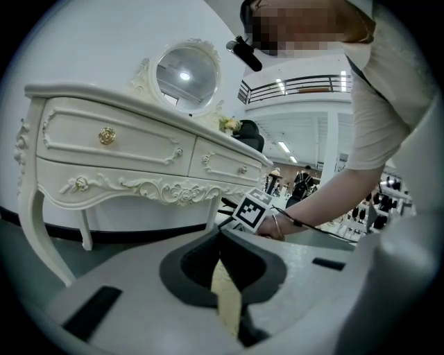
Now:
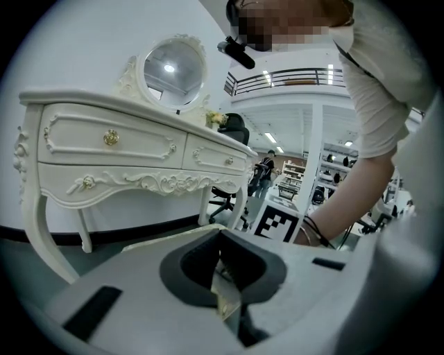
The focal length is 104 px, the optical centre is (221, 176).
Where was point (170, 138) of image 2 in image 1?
[176, 140]
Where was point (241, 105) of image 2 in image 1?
[255, 113]
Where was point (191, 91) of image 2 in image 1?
[206, 98]
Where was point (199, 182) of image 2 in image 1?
[207, 192]
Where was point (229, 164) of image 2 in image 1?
[242, 173]
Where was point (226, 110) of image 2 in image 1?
[240, 117]
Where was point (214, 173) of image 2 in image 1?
[225, 183]
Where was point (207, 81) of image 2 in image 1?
[220, 86]
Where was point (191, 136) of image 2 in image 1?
[200, 140]
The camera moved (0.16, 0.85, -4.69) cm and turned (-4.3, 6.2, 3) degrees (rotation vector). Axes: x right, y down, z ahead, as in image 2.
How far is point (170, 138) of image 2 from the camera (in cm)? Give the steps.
Match in image 1: (176, 140)
Lens distortion: too large to triangulate
Depth ≈ 26.6 cm
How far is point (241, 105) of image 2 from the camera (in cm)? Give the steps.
Match in image 1: (255, 113)
Lens distortion: too large to triangulate
Depth ≈ 275.6 cm
